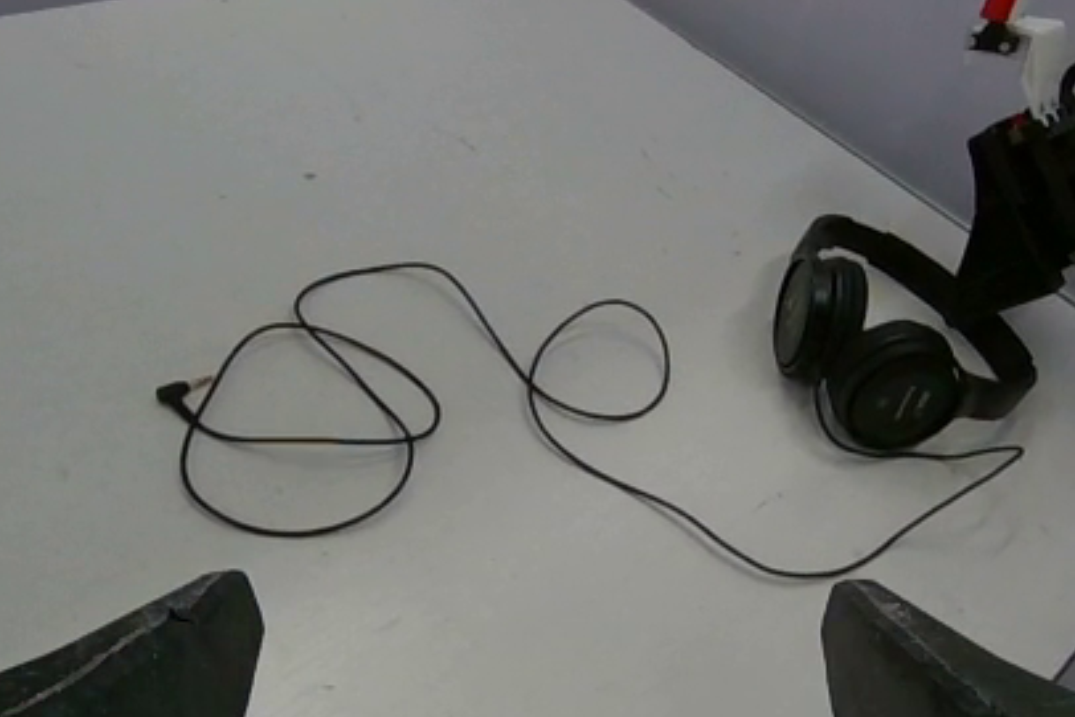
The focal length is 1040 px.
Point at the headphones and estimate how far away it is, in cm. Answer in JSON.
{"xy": [885, 355], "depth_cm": 52.9}
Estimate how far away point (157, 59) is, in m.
0.65
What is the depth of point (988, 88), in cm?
76.7
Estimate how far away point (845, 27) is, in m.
0.82
